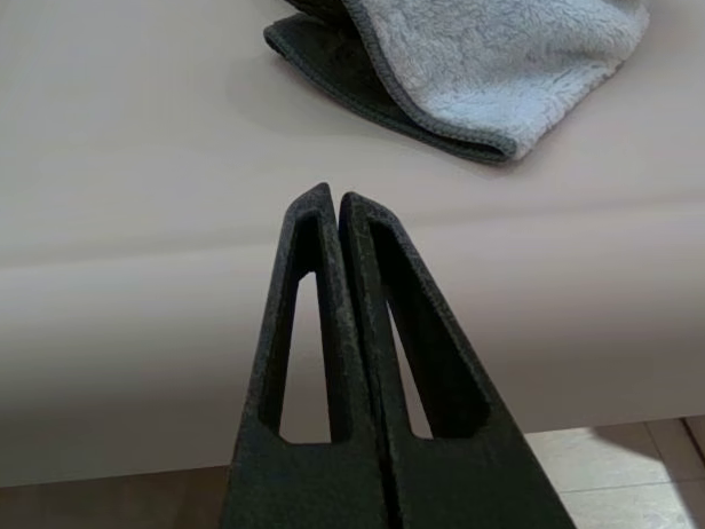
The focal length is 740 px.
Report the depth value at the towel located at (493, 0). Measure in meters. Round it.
0.25 meters
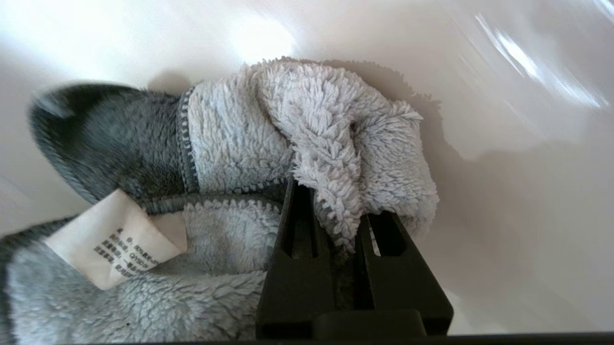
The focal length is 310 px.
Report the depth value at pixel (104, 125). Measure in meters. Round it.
0.12 meters
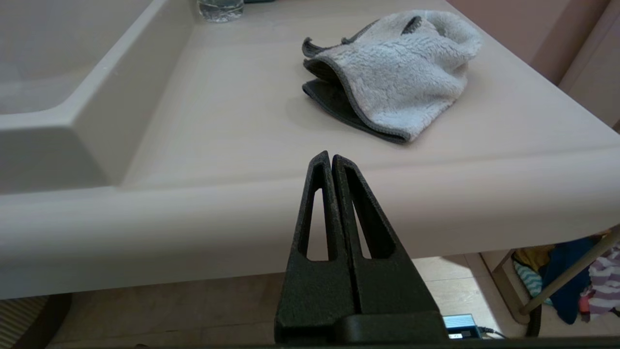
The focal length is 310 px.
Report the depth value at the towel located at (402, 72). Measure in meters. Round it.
0.24 meters
